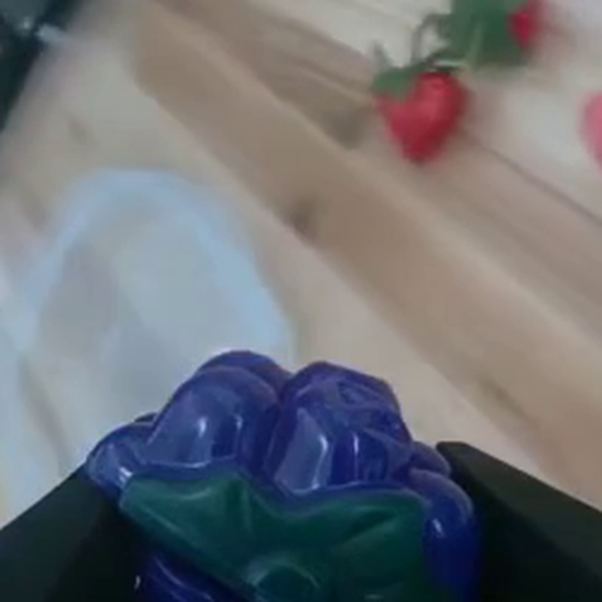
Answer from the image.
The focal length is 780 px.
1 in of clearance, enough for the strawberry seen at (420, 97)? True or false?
False
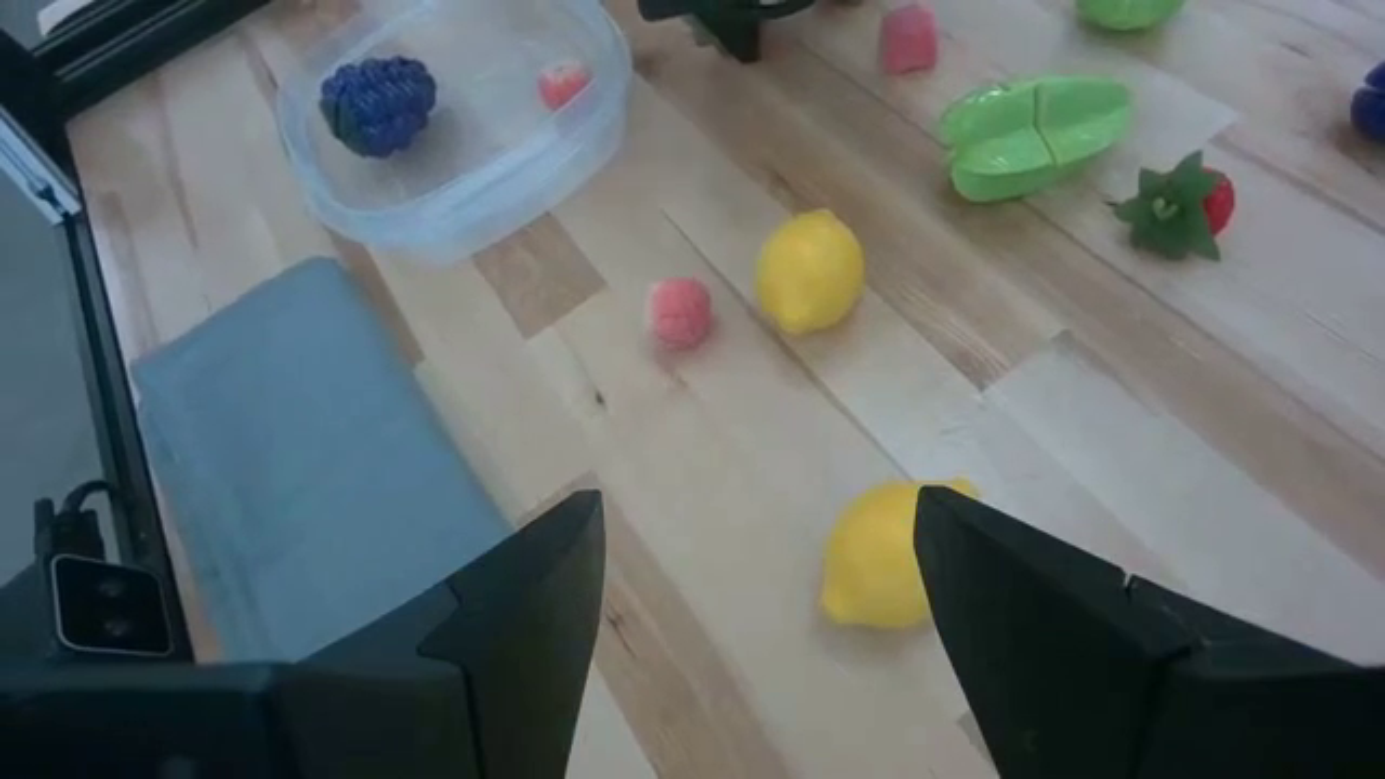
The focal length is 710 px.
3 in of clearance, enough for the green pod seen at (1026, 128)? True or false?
True
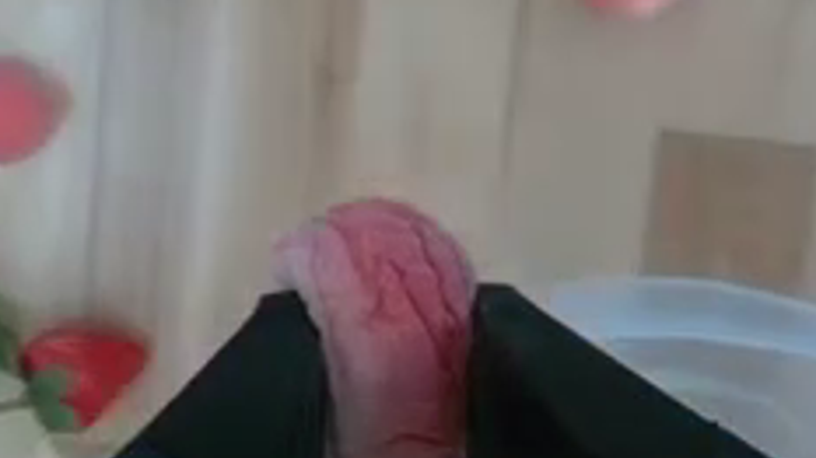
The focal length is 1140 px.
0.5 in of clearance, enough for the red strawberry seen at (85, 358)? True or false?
False
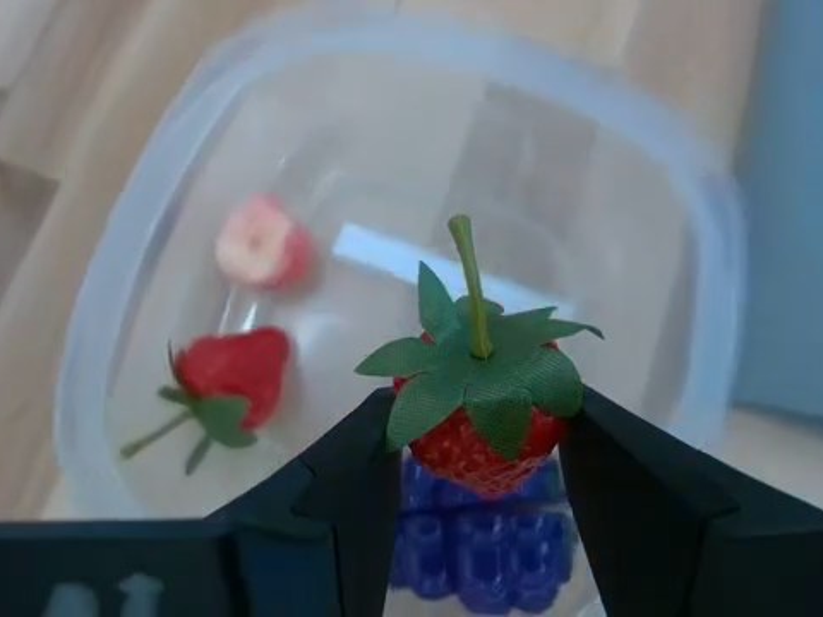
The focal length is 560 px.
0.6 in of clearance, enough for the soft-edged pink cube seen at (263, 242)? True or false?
False
